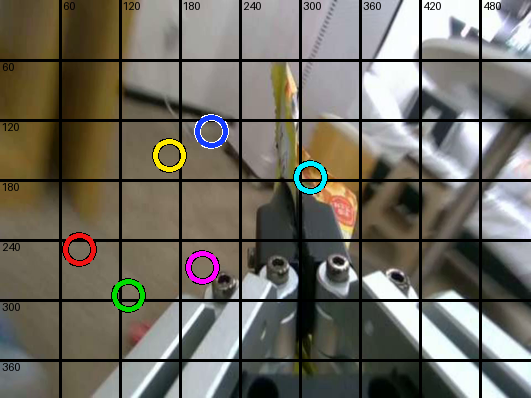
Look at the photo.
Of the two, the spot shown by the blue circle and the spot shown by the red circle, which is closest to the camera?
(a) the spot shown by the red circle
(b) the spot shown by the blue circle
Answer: (a)
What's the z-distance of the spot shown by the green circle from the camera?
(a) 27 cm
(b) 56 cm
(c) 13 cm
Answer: (b)
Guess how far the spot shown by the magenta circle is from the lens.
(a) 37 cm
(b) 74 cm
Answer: (b)
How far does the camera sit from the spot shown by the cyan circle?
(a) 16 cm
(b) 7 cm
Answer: (a)
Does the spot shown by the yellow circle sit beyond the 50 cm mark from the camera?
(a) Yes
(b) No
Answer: (a)
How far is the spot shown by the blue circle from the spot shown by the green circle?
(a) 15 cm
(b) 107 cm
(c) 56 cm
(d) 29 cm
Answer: (b)
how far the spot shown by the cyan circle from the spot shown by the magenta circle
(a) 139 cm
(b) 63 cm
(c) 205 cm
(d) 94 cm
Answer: (b)
